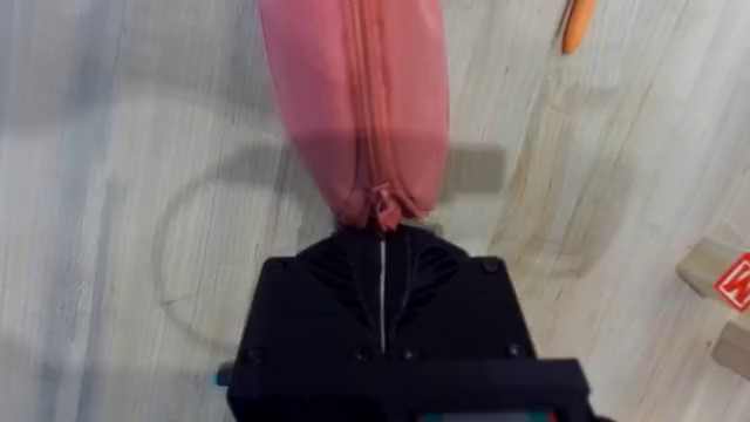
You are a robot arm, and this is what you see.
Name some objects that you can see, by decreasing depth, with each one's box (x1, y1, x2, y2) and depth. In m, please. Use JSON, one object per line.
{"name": "wooden block", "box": [676, 238, 744, 306], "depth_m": 0.269}
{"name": "orange marker", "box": [562, 0, 595, 54], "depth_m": 0.238}

